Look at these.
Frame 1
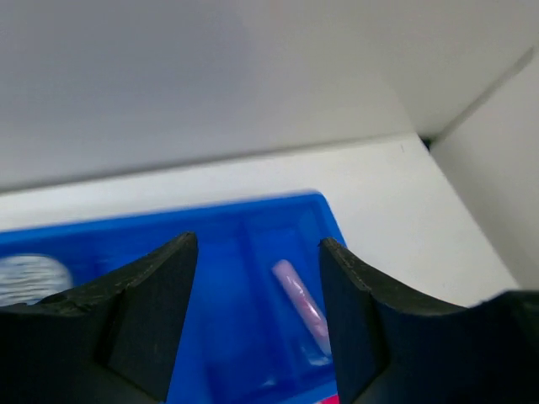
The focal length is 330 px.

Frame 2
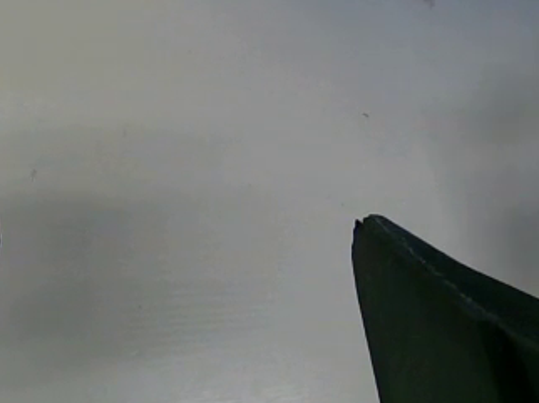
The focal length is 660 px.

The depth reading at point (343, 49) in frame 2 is 0.404 meters.
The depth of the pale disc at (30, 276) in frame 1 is 0.266 meters.
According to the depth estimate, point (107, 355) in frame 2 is 0.329 meters from the camera.
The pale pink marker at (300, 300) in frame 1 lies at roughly 0.386 meters from the camera.
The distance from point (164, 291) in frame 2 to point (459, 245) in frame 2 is 0.213 meters.
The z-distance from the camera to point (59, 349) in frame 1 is 0.055 meters.
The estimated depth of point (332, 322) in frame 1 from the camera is 0.112 meters.
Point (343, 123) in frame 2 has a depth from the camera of 0.405 meters.
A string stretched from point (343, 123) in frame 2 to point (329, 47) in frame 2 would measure 0.046 meters.
